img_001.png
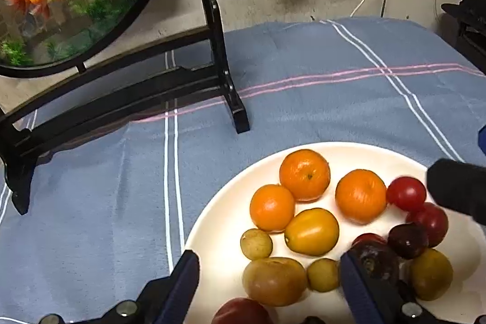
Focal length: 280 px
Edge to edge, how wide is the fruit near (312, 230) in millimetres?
Roughly 42 millimetres
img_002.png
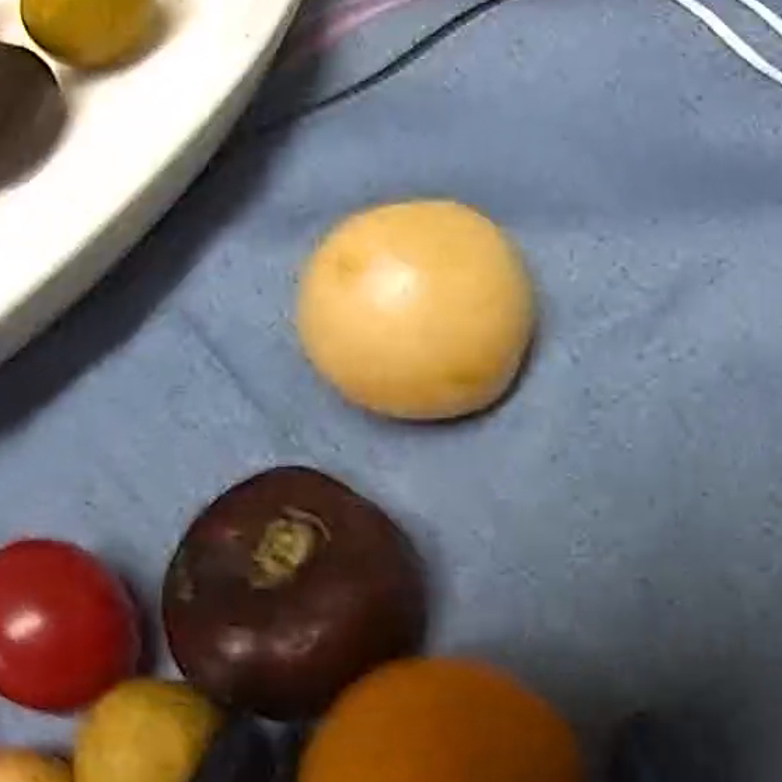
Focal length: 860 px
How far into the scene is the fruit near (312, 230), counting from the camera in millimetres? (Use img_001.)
Roughly 198 millimetres
